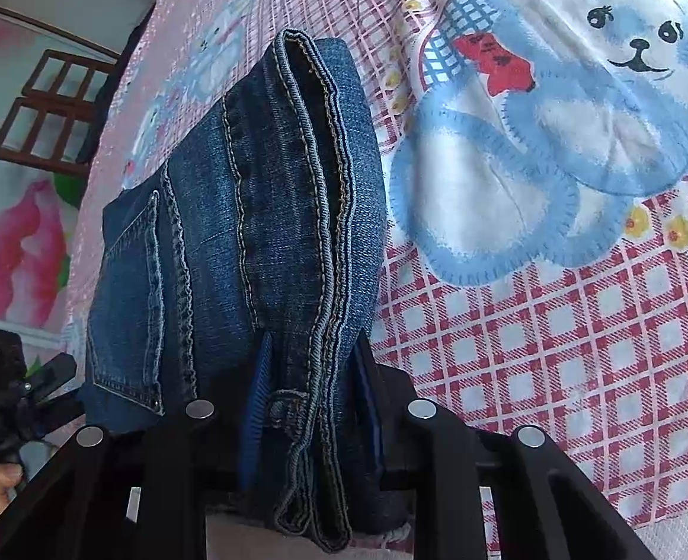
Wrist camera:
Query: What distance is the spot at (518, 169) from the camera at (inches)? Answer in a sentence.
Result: The z-distance from the camera to the spot at (518, 169) is 4.1 inches.
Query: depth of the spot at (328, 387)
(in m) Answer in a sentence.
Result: In this image, the depth of the spot at (328, 387) is roughly 0.100 metres.
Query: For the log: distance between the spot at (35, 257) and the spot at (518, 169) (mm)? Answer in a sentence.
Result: The actual distance between the spot at (35, 257) and the spot at (518, 169) is close to 1682 millimetres.
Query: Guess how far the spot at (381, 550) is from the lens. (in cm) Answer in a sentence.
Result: Looking through the camera, the spot at (381, 550) is about 11.0 centimetres away.
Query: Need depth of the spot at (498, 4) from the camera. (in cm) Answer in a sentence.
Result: The distance from the camera to the spot at (498, 4) is 11.2 centimetres.
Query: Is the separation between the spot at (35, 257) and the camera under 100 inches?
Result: Yes.
